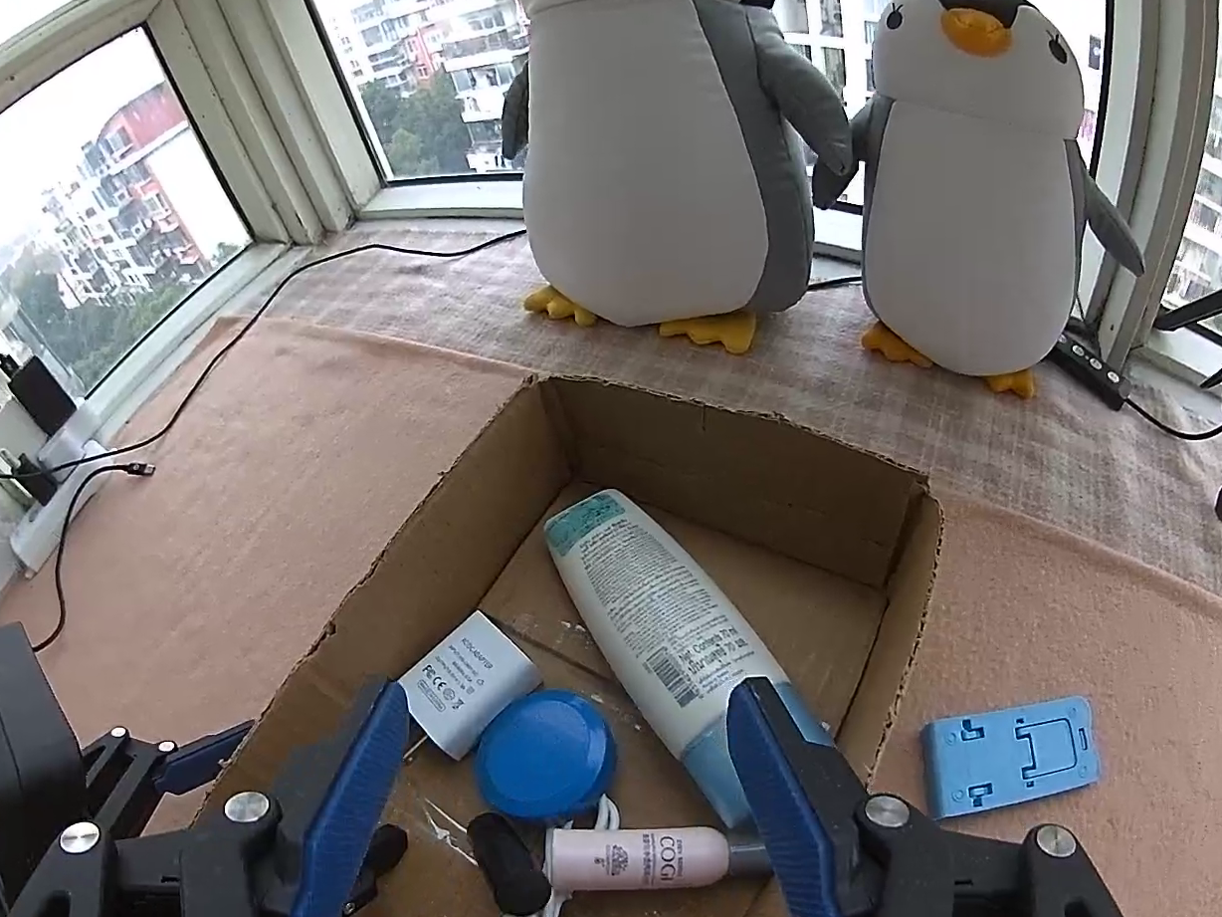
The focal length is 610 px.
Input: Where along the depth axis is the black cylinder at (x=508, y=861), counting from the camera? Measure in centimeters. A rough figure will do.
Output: 17
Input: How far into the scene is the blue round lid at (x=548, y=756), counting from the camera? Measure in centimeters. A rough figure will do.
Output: 19
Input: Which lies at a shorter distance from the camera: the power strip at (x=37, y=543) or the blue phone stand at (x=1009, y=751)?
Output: blue phone stand
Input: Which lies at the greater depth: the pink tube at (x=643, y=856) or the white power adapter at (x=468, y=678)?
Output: white power adapter
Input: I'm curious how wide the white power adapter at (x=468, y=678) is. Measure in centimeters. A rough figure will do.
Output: 5
